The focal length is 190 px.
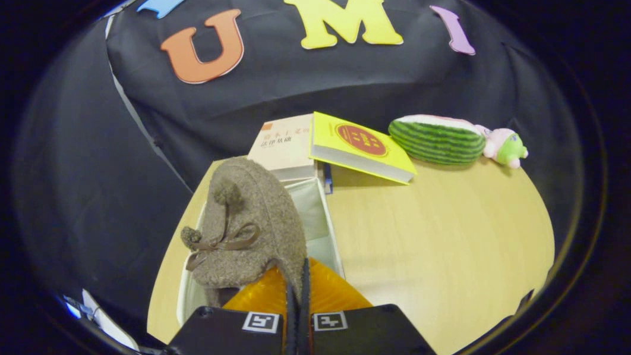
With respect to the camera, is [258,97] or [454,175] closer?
[454,175]

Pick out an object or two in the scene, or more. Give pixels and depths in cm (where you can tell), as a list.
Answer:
- small pink-green toy (507, 147)
- open white storage box (324, 216)
- wooden table (444, 239): 30.4 cm
- brown fuzzy shoe (251, 228): 11.4 cm
- watermelon-shaped plush (435, 140): 40.9 cm

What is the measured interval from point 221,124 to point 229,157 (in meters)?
0.179

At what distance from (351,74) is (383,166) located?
40.5 cm

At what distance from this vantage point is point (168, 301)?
240mm

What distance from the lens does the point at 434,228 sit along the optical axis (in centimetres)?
33.4

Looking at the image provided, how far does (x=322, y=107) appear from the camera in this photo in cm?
63.8

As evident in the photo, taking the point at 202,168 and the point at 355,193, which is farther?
the point at 202,168

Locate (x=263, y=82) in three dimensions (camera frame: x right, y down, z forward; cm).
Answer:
(-17.0, -38.1, 56.9)

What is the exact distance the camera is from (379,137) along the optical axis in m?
0.510

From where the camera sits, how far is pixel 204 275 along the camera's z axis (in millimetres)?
94

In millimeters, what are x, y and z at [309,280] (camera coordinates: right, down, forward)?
(-2, 70, 98)

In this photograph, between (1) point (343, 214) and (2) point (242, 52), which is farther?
(2) point (242, 52)

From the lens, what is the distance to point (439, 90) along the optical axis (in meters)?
0.567

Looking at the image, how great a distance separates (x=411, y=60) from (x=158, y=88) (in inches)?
39.99

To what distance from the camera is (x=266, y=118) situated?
659 mm

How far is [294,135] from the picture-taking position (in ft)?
1.609

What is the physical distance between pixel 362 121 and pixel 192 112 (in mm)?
675
